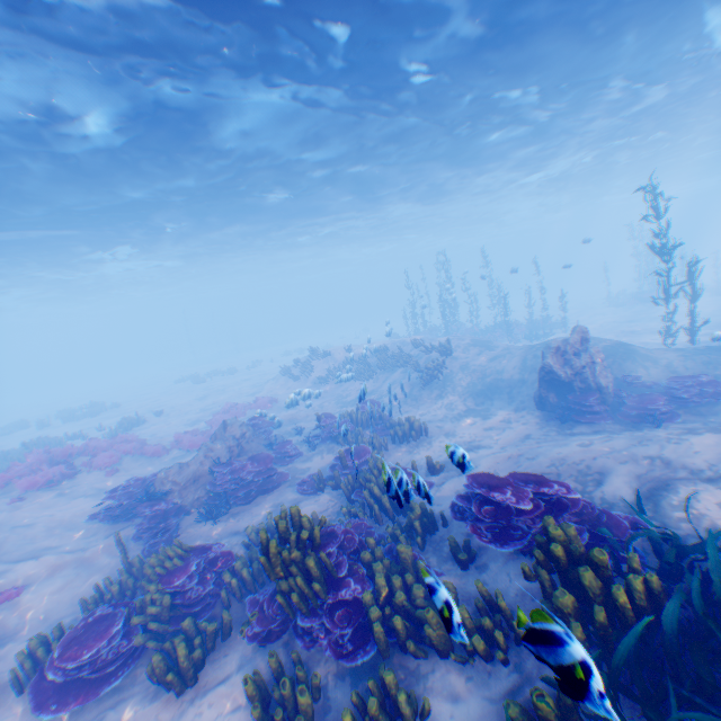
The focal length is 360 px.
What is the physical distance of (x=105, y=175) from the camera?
1606 cm

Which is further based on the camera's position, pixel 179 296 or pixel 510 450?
pixel 179 296

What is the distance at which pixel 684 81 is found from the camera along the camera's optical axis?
1784cm

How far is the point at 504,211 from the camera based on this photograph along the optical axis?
1804 inches

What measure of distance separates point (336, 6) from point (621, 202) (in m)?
67.7

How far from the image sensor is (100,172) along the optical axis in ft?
51.8

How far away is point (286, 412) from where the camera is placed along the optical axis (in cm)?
1962

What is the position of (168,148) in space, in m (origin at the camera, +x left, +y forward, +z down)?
(7.88, 14.79, -8.71)

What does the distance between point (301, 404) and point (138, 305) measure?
7325 cm

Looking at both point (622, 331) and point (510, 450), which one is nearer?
point (510, 450)

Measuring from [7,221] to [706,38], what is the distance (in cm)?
3326

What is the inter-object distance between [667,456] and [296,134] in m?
17.0

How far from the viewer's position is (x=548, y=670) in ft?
13.0

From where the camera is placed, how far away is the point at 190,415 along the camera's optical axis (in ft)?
76.7

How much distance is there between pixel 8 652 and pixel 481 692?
28.8 ft

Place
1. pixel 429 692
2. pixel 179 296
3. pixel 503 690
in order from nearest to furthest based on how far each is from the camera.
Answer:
pixel 503 690
pixel 429 692
pixel 179 296

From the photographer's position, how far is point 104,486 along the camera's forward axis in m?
13.2

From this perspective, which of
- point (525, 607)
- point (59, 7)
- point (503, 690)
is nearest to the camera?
point (503, 690)

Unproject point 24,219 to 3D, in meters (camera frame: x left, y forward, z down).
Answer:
(17.94, 19.23, -7.54)

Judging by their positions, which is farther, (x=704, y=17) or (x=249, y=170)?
(x=249, y=170)

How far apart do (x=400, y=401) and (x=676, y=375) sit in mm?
10270

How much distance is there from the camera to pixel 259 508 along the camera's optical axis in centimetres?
1027

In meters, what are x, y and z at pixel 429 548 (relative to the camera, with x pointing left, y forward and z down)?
(-1.26, 6.54, 3.40)
